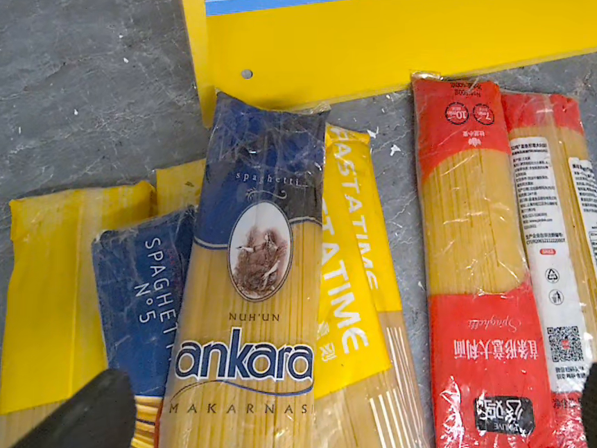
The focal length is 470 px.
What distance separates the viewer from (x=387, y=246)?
1.225 ft

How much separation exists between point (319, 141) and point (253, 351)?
13.2 cm

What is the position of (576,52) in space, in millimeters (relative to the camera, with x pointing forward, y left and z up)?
(452, -304, 173)

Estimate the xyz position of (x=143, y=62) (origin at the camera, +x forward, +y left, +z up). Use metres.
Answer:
(0.410, 0.133, 0.133)

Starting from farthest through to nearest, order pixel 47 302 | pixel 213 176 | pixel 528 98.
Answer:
1. pixel 528 98
2. pixel 47 302
3. pixel 213 176

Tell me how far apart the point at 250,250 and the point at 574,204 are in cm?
27.7

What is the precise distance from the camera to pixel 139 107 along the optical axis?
0.399 metres

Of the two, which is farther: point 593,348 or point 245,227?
point 593,348

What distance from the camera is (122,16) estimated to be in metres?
0.421

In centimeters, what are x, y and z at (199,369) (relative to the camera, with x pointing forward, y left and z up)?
(27.2, 5.0, -6.8)

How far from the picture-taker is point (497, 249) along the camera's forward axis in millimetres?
358

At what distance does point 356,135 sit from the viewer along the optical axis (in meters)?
0.392

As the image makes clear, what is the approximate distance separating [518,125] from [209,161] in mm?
276

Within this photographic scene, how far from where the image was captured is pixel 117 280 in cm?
30.3

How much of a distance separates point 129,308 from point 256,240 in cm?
8.0

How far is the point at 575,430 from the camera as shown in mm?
342

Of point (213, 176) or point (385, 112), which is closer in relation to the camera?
point (213, 176)

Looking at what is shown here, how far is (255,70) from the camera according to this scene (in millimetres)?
406

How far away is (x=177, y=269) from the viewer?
309 millimetres

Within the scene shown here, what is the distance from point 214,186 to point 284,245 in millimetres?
57

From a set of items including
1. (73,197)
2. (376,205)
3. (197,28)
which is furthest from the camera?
(376,205)

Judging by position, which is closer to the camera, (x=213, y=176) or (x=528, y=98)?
(x=213, y=176)

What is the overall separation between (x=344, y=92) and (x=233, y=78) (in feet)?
0.325
